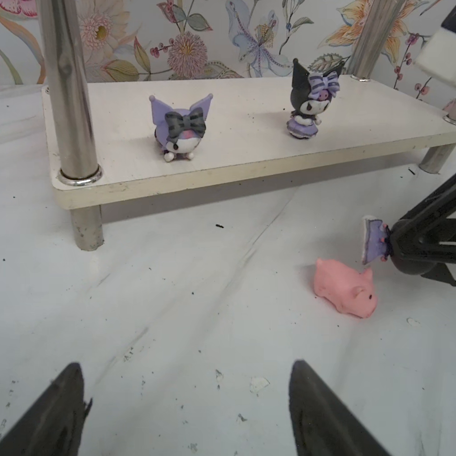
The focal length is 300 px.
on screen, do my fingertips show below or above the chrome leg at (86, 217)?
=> below
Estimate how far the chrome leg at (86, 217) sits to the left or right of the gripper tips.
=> left 75 millimetres
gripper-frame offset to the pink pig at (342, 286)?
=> right 116 millimetres, down 60 millimetres, forward 112 millimetres
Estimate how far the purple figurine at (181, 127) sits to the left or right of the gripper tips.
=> left 2 millimetres
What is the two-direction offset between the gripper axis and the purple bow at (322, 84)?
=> right 119 millimetres, up 60 millimetres
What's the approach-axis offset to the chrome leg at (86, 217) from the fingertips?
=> 143 millimetres
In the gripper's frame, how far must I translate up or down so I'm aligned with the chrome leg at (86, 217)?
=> down 22 millimetres
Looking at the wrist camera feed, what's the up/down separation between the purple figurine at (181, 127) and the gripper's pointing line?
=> up 39 millimetres
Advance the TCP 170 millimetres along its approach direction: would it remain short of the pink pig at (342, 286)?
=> no
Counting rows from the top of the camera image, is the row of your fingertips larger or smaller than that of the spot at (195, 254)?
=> larger
